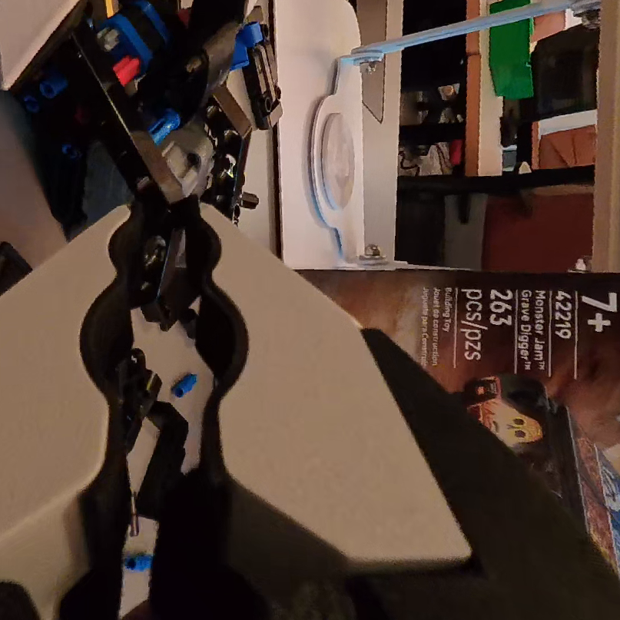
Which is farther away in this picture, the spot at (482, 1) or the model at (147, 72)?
the spot at (482, 1)

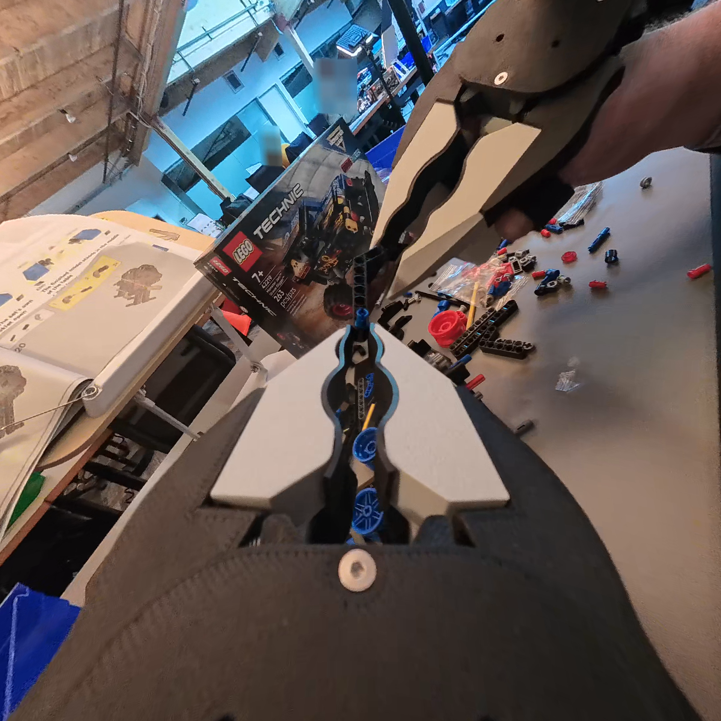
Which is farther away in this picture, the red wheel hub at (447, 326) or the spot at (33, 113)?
the spot at (33, 113)

